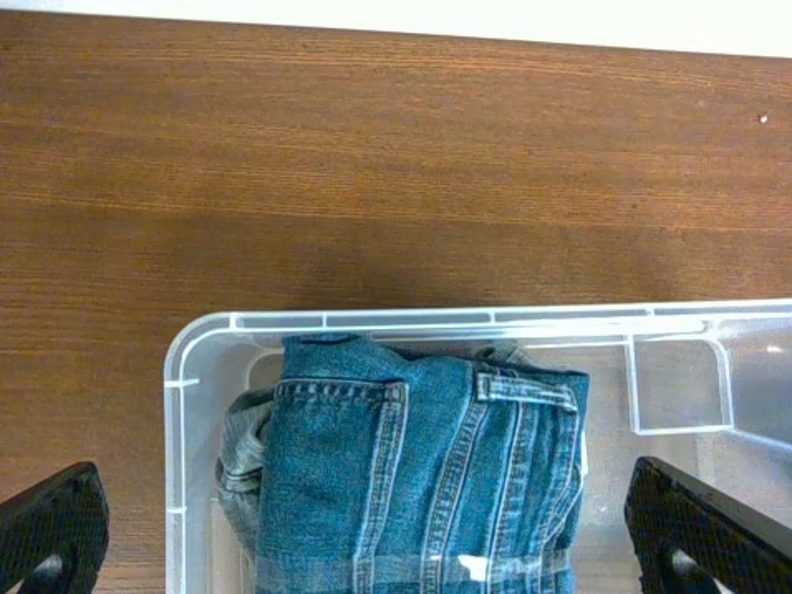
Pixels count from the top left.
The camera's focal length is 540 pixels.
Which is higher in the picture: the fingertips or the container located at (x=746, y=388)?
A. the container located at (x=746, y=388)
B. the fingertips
A
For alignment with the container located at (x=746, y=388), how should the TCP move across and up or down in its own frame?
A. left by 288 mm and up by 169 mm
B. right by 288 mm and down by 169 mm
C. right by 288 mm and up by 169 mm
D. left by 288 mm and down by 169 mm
B
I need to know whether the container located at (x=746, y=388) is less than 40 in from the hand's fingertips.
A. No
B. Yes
B
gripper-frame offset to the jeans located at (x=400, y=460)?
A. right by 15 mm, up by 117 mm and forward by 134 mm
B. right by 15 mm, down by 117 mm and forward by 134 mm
B
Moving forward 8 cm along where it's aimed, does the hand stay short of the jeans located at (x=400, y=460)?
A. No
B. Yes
B
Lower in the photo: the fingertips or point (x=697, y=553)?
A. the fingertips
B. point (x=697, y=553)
B
